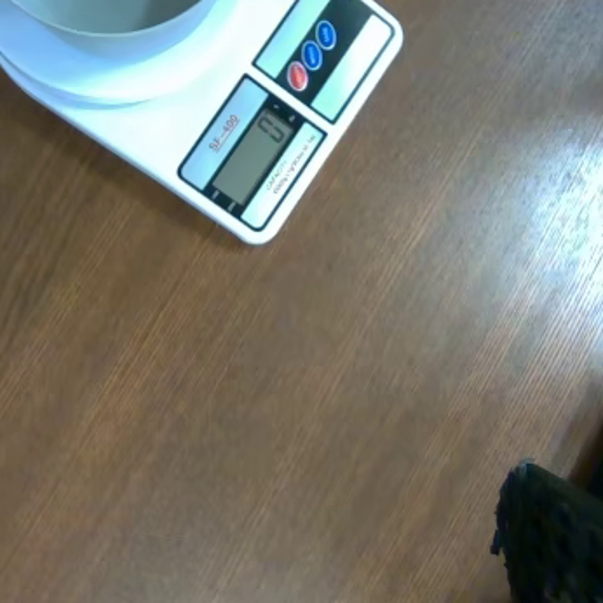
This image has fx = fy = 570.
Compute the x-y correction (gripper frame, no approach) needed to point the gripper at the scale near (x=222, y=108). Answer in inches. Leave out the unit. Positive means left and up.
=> +0.5, +1.0
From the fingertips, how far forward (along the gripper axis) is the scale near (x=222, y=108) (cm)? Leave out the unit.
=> 24.5
